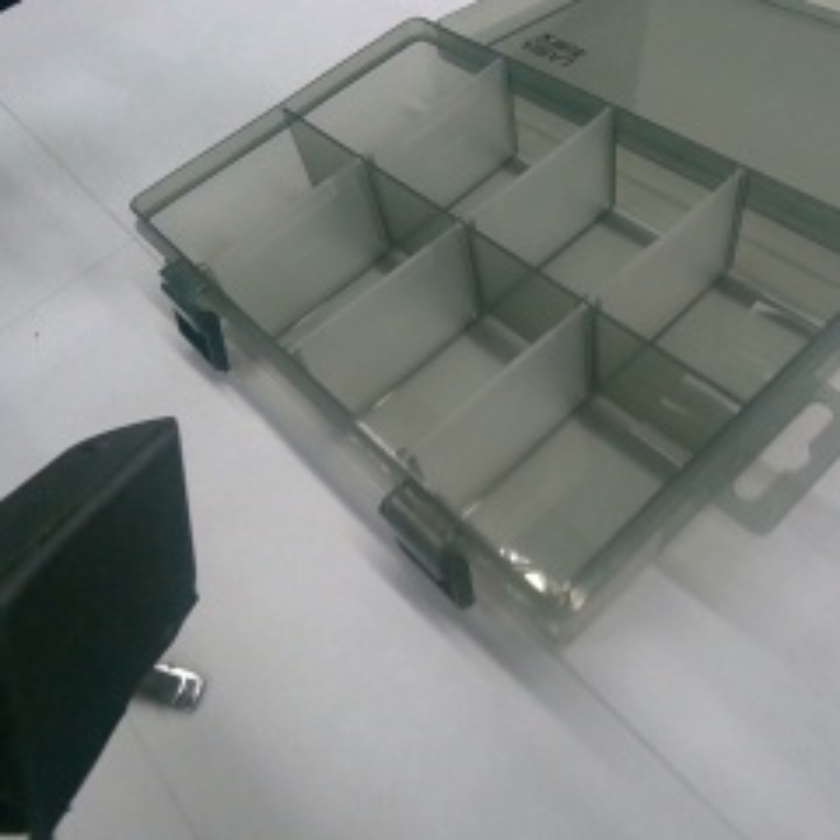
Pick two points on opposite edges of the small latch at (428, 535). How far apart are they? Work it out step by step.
Actual size ≈ 2.8 cm
Edges: (389, 496), (471, 577)
Size in pixels = sqrt((471 - 389)^2 + (577 - 496)^2) = 115 px
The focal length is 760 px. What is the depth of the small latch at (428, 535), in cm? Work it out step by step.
Distance = focal length * actual size / size in pixels = 760 * 2.8 / 115 = 18.5 cm
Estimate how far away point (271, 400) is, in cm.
25.0
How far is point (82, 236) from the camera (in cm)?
31.5
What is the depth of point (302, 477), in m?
0.233
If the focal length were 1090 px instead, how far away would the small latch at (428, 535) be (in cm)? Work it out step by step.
Distance = focal length * actual size / size in pixels = 1090 * 2.8 / 115 = 26.5 cm
